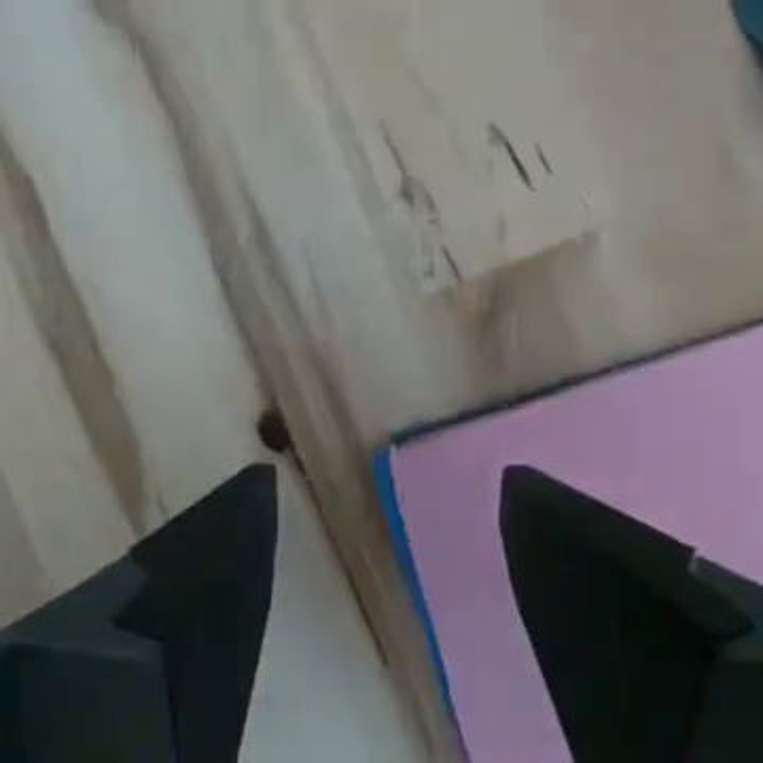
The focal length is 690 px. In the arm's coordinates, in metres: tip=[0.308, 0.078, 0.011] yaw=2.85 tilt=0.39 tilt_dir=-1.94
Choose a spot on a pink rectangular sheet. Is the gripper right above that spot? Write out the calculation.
Pink rectangular sheet: at (721, 448)
Spot straight below the gripper: (387, 484)
Error right in the image ≈ 0.067 m
Error up in the image ≈ 0.007 m
Image right, in the arm's axes = (cos(yaw), sin(yaw)) = (cos(2.85), sin(2.85)) = (-0.958, 0.287)
Image up, in the arm's axes = (-sin(yaw), cos(yaw)) = (-0.287, -0.958)
Move = error right · image right + error up · image up = 0.067 · (-0.958, 0.287) + 0.007 · (-0.287, -0.958) = (-0.066, 0.013) m
Goal = tip + move = (0.308, 0.078) + (-0.066, 0.013) = (0.242, 0.091) m
Distance to move = √((-0.066)² + 0.013²) = 0.067 m
Lined up (within 0.02 m)? 0.067 ≥ 0.02, so no
